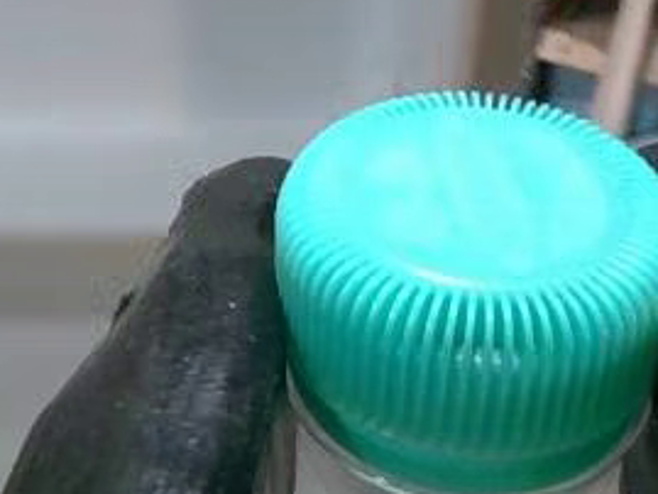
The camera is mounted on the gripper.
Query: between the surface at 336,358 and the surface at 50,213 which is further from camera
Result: I'd go with the surface at 50,213.
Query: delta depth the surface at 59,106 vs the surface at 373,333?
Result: 38.0 centimeters farther.
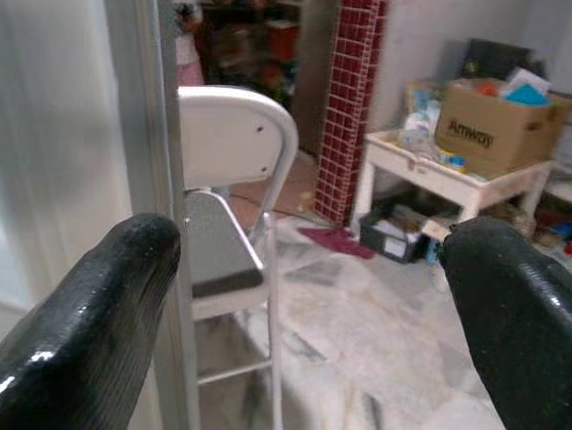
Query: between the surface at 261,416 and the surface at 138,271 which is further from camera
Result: I'd go with the surface at 261,416.
